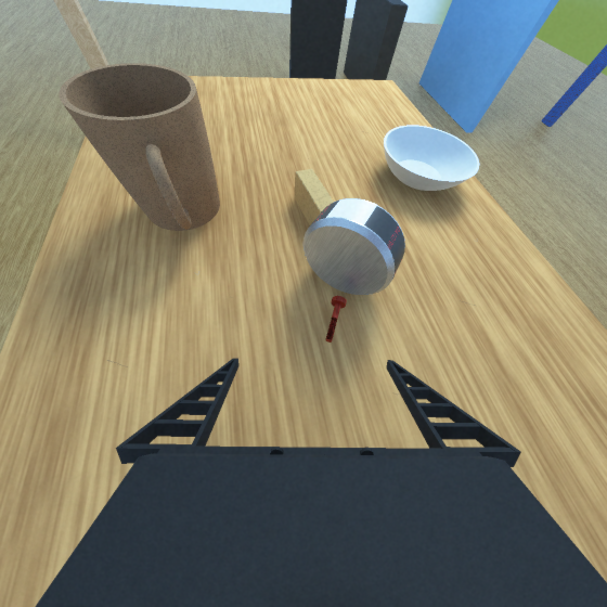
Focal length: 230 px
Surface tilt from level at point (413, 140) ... 54 degrees
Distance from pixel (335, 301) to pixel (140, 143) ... 199 mm
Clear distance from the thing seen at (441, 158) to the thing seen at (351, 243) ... 147 mm
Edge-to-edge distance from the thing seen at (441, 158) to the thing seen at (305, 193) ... 108 mm
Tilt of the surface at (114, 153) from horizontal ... 88 degrees
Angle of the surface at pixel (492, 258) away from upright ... 90 degrees
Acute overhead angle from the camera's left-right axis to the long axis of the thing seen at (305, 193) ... 67 degrees
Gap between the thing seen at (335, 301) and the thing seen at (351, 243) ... 10 mm
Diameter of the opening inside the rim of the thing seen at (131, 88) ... 87 mm
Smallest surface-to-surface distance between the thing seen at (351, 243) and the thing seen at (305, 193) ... 22 mm
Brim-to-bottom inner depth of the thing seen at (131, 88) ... 105 mm
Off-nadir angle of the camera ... 28 degrees
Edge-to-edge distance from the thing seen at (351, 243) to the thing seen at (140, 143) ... 106 mm
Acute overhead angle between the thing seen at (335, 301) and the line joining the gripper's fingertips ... 74 degrees
